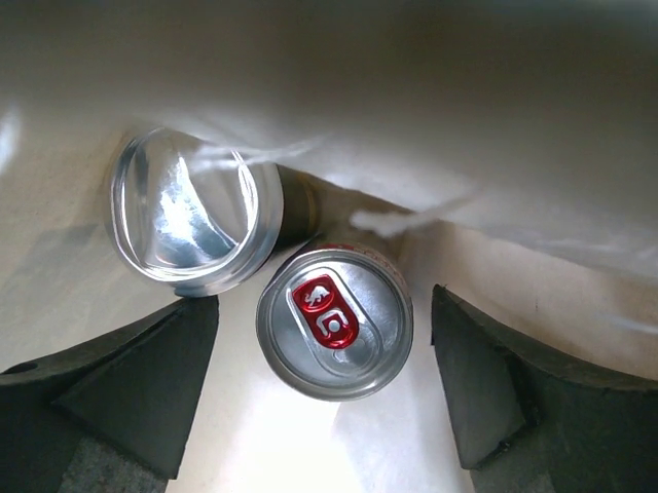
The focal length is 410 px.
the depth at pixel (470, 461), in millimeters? 101 mm
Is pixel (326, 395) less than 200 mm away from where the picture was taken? yes
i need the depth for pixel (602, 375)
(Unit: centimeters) 7.0 cm
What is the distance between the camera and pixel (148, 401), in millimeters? 94 mm
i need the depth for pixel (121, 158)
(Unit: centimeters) 11.8 cm
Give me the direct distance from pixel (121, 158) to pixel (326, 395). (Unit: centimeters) 9.9 cm
